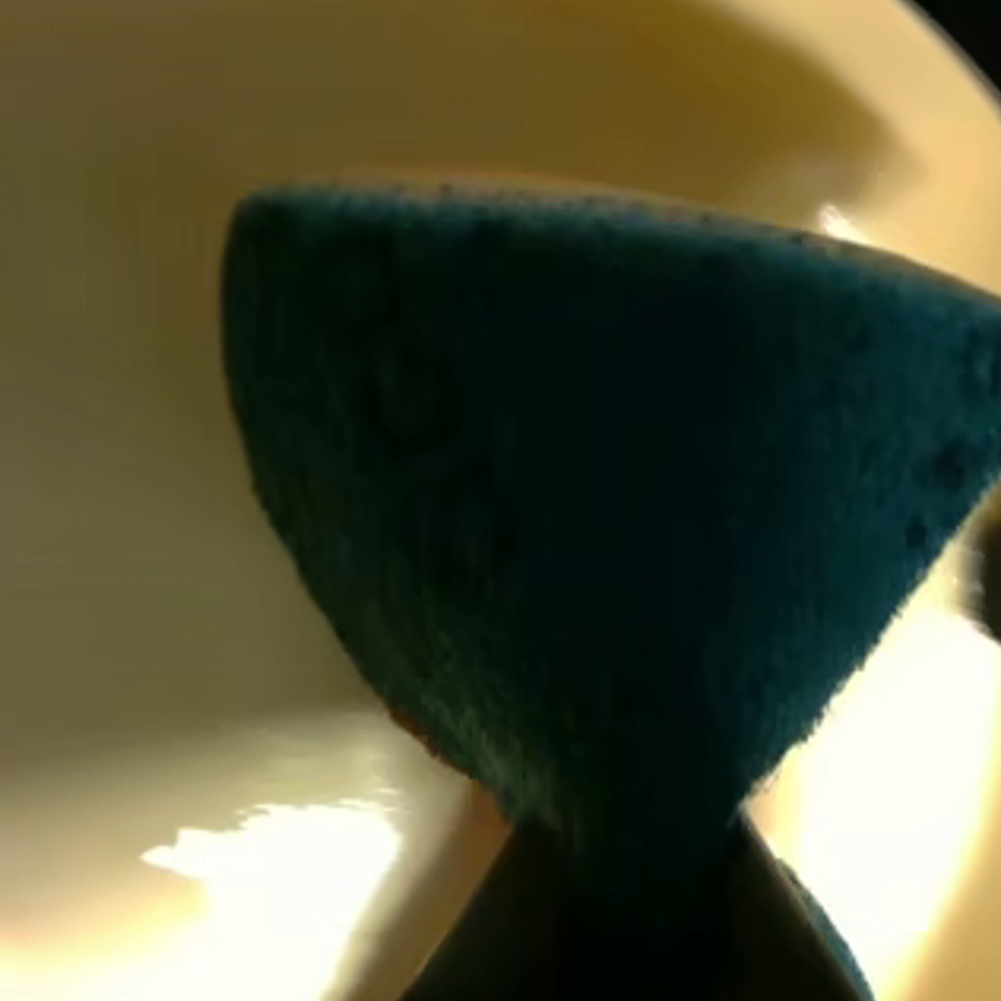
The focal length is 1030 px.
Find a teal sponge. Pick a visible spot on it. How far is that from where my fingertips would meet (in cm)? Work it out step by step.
Where the fingertips would meet: pixel (621, 854), depth ~ 9.5 cm
Teal sponge: pixel (635, 426), depth ~ 7.3 cm
Forward = object depth - fingertip depth = 7.3 - 9.5 = -2.2 cm
Right of the fingertips ~ 0.1 cm
Down from the fingertips ~ -3.8 cm
Distance = sqrt(forward**2 + right**2 + down**2) = sqrt((-2.2)**2 + 0.1**2 + (-3.8)**2) = 4.4 cm
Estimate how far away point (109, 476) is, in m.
0.10
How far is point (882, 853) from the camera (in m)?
0.14
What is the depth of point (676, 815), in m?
0.08
